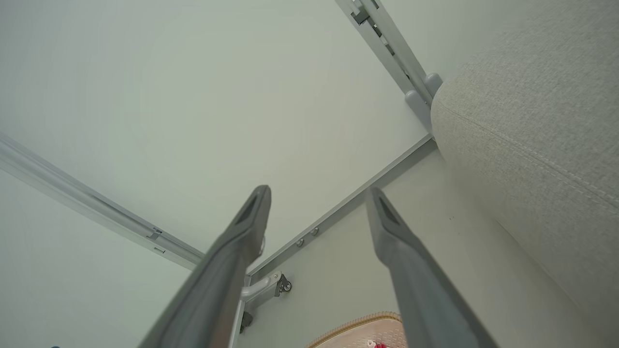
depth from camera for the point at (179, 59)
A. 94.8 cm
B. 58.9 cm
B
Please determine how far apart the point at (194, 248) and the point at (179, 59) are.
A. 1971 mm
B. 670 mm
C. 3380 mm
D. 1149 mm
B
